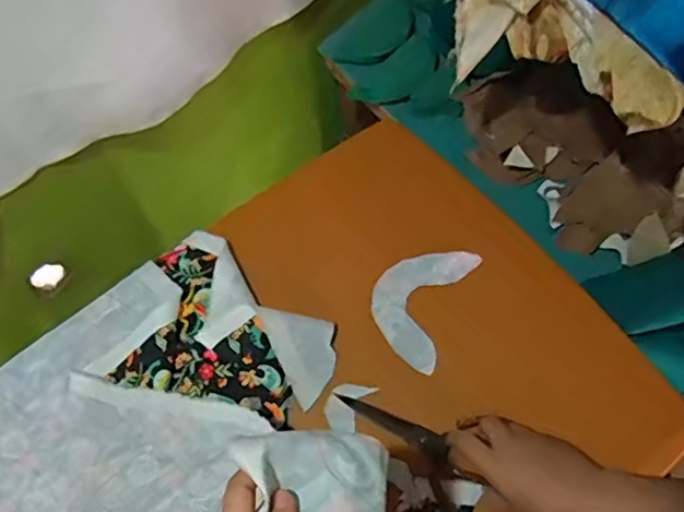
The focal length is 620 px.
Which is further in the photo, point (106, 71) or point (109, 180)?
point (109, 180)

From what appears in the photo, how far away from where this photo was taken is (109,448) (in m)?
0.558

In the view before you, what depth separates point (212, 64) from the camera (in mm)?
837

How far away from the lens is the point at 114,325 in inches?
24.59

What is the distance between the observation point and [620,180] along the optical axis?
0.739 meters

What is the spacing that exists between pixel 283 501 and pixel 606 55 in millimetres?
442

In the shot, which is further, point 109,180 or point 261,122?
point 261,122

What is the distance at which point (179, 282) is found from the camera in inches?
25.49

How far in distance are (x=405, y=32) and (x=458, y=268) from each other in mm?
398

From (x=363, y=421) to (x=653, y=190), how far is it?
1.438ft

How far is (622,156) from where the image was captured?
0.762 meters

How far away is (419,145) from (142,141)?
1.411 ft

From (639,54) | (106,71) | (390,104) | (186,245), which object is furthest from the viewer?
(390,104)

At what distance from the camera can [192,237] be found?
67.3 centimetres

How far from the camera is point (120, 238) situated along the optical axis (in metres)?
0.995

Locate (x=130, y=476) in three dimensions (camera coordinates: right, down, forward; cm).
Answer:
(-19.0, 20.0, 54.3)

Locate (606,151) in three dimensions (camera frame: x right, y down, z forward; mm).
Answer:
(325, -125, 769)

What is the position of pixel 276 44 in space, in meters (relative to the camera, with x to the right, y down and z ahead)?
(-0.091, -0.297, 0.944)

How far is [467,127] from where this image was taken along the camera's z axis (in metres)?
0.807

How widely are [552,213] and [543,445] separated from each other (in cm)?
36.8

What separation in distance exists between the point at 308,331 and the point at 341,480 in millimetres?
264

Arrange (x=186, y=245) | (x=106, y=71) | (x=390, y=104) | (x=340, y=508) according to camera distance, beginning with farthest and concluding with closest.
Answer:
1. (x=390, y=104)
2. (x=106, y=71)
3. (x=186, y=245)
4. (x=340, y=508)
